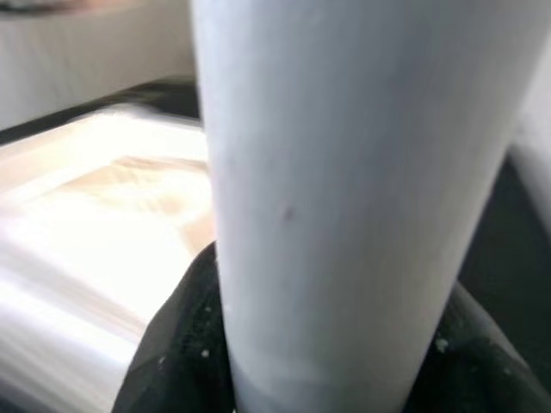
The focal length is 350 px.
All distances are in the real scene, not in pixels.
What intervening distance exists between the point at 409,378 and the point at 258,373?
1.02 inches

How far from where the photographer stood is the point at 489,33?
4.1 centimetres

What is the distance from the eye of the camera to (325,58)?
0.042 m

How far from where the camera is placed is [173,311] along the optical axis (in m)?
0.062

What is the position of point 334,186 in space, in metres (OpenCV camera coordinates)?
(0.008, -0.002, 0.050)

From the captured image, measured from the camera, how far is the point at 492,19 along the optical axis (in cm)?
3.9

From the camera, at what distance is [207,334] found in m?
0.058

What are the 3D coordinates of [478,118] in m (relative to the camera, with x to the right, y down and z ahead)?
(0.027, -0.011, 0.046)

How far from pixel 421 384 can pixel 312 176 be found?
0.042 metres

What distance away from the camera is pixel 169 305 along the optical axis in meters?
0.064

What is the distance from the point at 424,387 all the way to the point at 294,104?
53mm

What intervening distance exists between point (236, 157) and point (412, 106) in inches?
1.01

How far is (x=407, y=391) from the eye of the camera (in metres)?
0.062

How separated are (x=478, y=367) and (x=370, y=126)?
43 mm

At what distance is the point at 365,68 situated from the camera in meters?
0.043

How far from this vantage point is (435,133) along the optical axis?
0.152 ft

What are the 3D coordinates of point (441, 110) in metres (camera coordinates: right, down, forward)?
(0.021, -0.012, 0.045)
